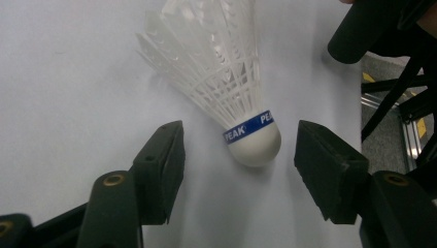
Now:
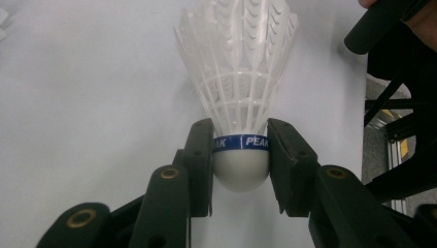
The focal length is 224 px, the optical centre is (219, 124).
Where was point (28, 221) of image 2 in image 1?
out of view
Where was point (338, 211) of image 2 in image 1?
on the gripper
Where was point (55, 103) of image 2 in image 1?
out of view
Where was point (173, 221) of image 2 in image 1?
on the gripper
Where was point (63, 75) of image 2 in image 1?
out of view
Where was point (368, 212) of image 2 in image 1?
on the gripper
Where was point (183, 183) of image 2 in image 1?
on the gripper
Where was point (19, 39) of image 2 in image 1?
out of view
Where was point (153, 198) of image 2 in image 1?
on the gripper
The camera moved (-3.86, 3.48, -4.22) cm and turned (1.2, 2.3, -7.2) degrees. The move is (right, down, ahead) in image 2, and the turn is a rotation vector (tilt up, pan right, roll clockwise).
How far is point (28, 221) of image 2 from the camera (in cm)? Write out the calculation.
In image 1: out of view, so can't triangulate
Depth ≈ 9.2 cm
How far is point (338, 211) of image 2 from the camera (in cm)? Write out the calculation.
In image 1: it moves with the camera, so can't triangulate
Depth ≈ 5.6 cm
